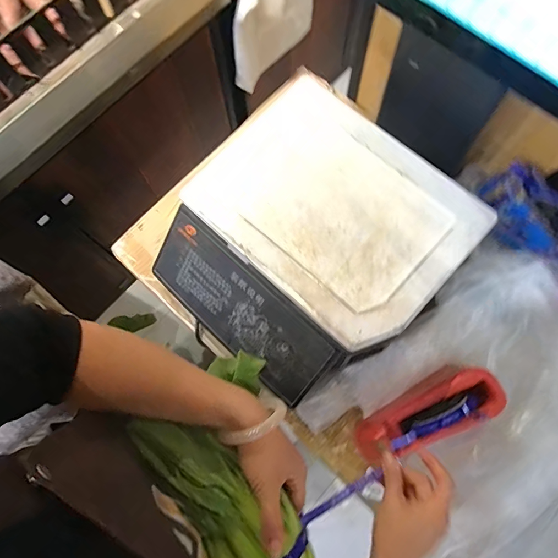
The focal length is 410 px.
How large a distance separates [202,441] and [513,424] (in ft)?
1.632

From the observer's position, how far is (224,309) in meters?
0.634

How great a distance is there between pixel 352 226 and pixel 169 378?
0.325 metres

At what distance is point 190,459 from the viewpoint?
1.290 feet

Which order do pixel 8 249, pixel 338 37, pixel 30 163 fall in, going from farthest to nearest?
1. pixel 338 37
2. pixel 8 249
3. pixel 30 163

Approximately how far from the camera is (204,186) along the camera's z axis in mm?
576

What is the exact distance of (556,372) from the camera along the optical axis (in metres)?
0.665

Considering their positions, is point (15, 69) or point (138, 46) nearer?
point (15, 69)

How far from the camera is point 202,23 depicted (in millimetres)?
912

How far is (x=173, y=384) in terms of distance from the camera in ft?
1.203

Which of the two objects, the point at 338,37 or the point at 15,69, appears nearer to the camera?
the point at 15,69

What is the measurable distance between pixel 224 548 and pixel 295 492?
0.281 ft

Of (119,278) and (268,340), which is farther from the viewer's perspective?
(119,278)

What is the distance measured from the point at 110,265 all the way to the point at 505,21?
52.65 inches

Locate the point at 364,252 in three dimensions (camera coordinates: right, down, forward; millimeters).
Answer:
(115, -36, 556)

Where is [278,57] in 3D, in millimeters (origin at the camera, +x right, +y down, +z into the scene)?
(-1, -654, 1215)

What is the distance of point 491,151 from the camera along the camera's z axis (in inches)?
26.28

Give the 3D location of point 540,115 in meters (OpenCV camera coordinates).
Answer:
(0.363, -0.227, 0.572)

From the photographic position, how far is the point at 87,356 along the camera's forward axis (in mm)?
344

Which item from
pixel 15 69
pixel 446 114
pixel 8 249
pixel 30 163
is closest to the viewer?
pixel 446 114

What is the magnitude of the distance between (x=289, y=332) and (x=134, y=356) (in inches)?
10.53

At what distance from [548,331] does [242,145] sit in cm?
56.0

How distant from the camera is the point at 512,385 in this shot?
2.135 ft
